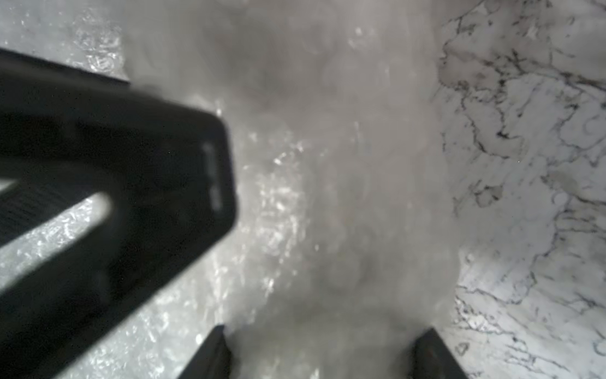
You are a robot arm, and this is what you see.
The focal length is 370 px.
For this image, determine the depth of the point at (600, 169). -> 10.5 cm.
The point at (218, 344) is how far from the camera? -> 9.2 cm.
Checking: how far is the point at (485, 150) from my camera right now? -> 11.5 cm.
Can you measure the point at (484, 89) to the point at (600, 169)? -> 4.0 cm.
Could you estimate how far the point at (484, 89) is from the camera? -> 11.1 cm.
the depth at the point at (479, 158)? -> 11.6 cm.
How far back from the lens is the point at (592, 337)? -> 11.7 cm.
